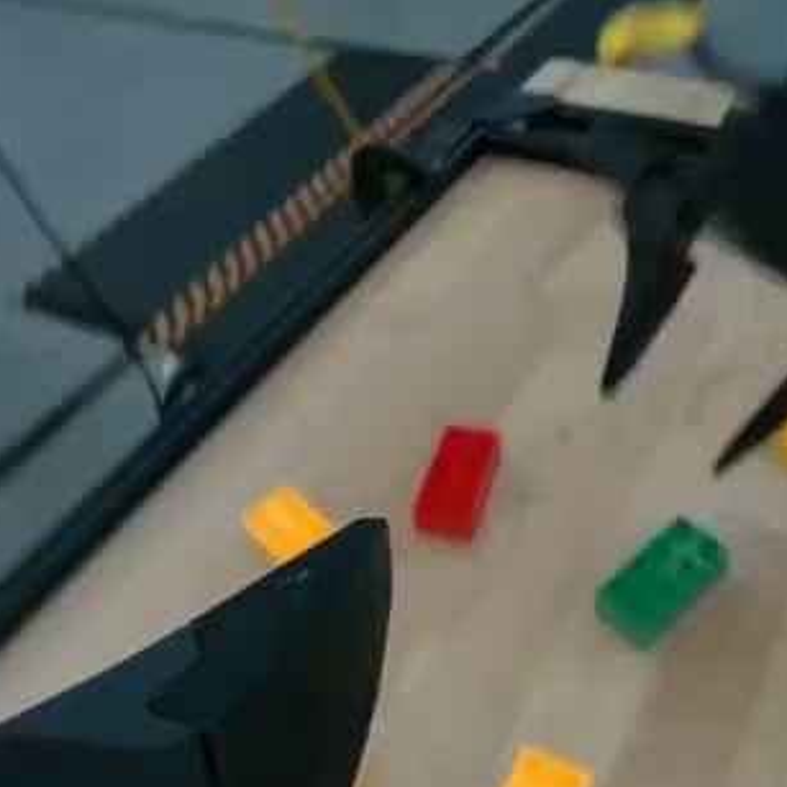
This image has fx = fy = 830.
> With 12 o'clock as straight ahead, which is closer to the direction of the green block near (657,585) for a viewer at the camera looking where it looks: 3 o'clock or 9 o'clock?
3 o'clock
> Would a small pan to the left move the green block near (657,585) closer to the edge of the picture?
yes
